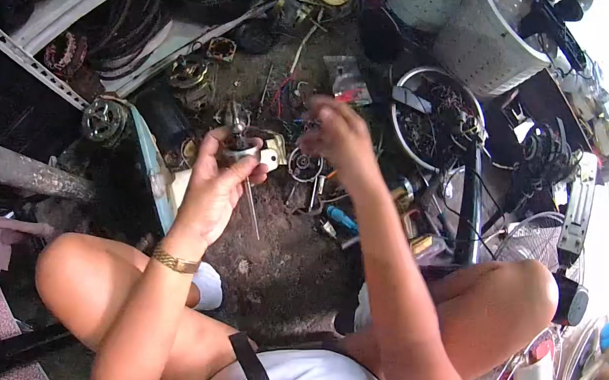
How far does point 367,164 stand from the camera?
384mm

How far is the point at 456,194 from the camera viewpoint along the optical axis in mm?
815

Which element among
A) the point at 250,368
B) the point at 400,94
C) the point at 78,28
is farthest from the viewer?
the point at 400,94

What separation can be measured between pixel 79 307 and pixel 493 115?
106.7cm

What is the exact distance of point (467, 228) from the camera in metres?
0.619

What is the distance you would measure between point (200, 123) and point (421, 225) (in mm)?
642

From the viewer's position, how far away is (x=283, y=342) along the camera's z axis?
72.0cm

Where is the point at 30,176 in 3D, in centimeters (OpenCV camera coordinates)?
(-46.5, -2.3, 37.1)

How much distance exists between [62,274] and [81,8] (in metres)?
0.474

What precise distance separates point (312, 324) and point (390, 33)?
0.880m

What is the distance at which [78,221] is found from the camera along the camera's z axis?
0.678 meters

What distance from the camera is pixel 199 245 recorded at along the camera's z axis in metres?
0.318

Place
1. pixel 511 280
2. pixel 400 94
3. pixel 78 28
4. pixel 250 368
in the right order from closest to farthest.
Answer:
pixel 250 368 < pixel 511 280 < pixel 78 28 < pixel 400 94

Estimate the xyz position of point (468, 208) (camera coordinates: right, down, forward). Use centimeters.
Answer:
(38.1, 4.3, 63.6)

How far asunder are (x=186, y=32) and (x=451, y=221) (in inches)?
35.62

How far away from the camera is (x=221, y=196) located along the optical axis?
0.322 meters

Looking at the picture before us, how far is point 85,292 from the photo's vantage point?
27.7 cm

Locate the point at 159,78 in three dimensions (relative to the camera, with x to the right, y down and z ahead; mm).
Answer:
(-389, -308, 736)

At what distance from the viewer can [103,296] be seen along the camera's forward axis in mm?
288

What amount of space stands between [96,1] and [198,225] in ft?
1.565

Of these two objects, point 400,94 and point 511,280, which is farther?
point 400,94

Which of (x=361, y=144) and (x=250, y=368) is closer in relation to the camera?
(x=250, y=368)
